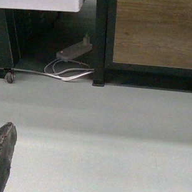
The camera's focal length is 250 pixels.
Tell me how far into the scene pixel (189, 19) sits, measured from the camera. (in cm)
Answer:
85.6 centimeters
Measure how far pixel (189, 19) and pixel (96, 66) are from each other. (in cm)
Answer:
39.1 centimeters
quick check: pixel (121, 15) or pixel (96, 67) closer to cam?
Answer:
pixel (121, 15)
Looking at this photo, what's the depth of pixel (8, 171) (cm)?
Answer:
9.5 centimeters
Next, the distance between pixel (121, 15) and pixel (96, 67). (in cm)
Answer:
23.8 centimeters
How far off is pixel (8, 171) from pixel (4, 181) (cm)?
Answer:
0.4 centimeters
What's the z-distance of pixel (96, 66) from the camera (cm)?
Answer:
101.4 centimeters
Between pixel (2, 75) and pixel (4, 181), which is further from where the shot was taken?
Answer:
pixel (2, 75)
